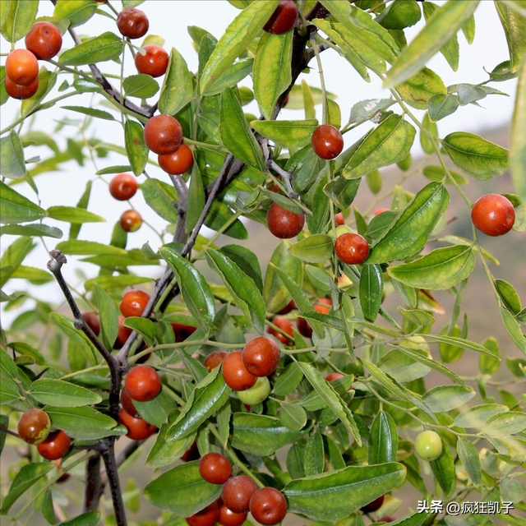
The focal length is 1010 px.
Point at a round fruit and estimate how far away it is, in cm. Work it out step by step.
Pixel: (493, 214)
Edges: (472, 206), (514, 223)
Size in the image = sqrt((514 - 472)^2 + (223 - 206)^2) = 45 px
Real size ≈ 1.7 cm
Depth = focal length * real size / size in the image = 1010 * 1.7 / 45 = 38.2 cm
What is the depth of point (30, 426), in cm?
43.7
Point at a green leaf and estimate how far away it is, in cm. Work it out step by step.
Pixel: (342, 490)
Edges: (289, 505), (404, 473)
Size in the image = sqrt((404 - 289)^2 + (505 - 473)^2) = 119 px
Real size ≈ 4.9 cm
Depth = focal length * real size / size in the image = 1010 * 4.9 / 119 = 41.6 cm
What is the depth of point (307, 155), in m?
0.43
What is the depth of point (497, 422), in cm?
43.1
